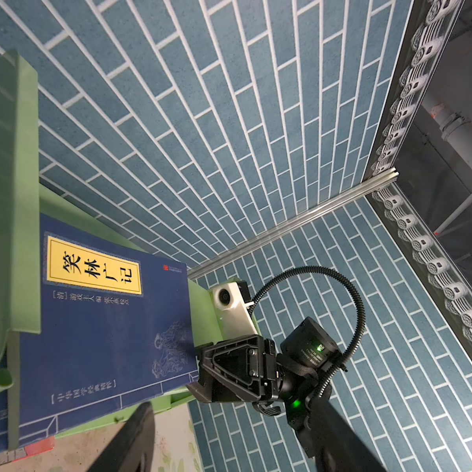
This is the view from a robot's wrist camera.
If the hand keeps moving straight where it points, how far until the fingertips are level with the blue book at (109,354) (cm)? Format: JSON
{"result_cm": 9.0}
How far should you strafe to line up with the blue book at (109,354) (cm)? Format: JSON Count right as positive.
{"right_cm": -9.1}
